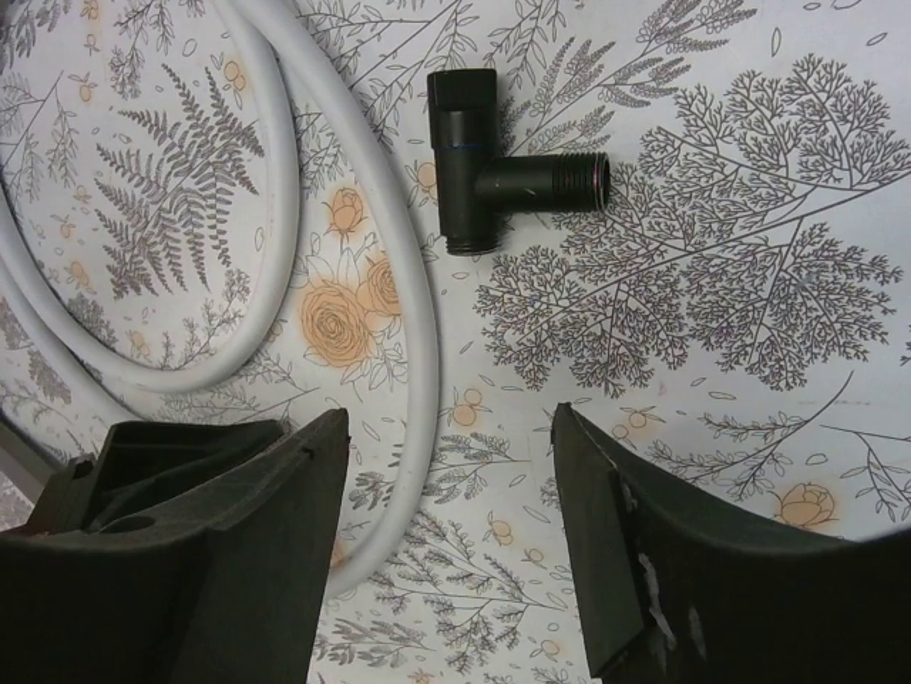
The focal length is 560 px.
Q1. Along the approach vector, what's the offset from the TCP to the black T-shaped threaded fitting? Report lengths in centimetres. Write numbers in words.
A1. nine centimetres

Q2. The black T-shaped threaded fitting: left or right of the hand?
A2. right

